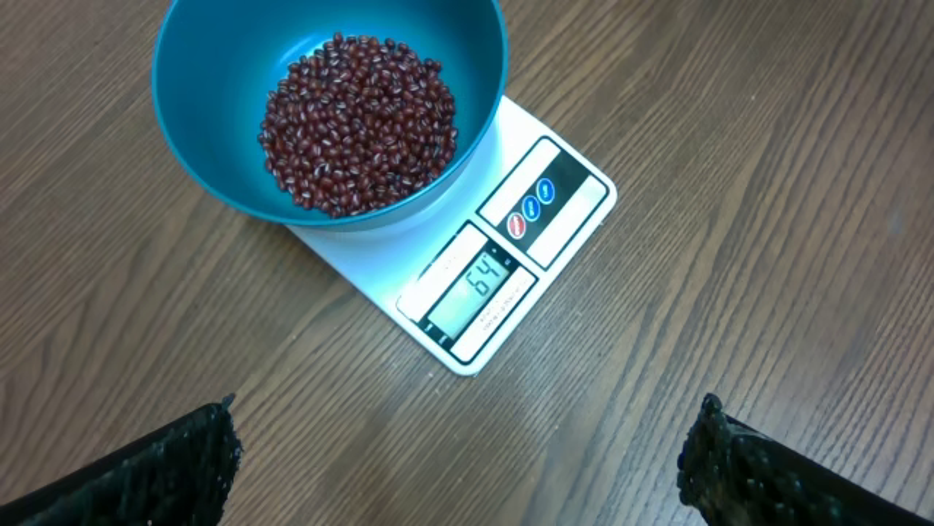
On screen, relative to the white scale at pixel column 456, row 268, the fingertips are lower.
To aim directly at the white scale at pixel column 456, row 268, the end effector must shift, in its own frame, down.
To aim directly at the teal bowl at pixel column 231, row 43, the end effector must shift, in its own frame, up.
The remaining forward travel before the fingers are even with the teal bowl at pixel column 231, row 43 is 8 in.
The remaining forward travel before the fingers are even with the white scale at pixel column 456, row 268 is 7 in.
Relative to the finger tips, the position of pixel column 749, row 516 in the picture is lower.
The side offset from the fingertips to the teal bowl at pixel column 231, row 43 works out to 5 in left.
